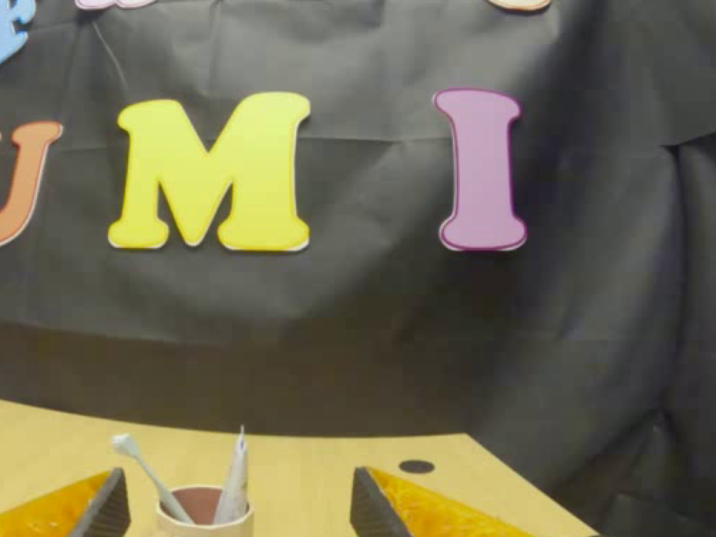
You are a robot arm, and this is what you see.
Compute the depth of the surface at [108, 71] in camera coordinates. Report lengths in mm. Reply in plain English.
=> About 783 mm from the camera.
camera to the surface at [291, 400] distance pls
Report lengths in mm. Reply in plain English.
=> I'd say 760 mm.
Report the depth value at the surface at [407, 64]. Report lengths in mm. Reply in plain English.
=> 802 mm.
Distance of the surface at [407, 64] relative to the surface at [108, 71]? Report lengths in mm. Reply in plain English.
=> Just about 623 mm.
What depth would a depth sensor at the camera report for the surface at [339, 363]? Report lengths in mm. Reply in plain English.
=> I'd estimate 760 mm.
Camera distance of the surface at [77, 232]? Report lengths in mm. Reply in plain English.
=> 740 mm, roughly.
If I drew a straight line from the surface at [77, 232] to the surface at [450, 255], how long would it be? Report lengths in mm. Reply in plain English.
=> Around 682 mm.
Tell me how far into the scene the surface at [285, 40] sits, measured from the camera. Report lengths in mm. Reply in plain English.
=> The surface at [285, 40] sits about 811 mm away.
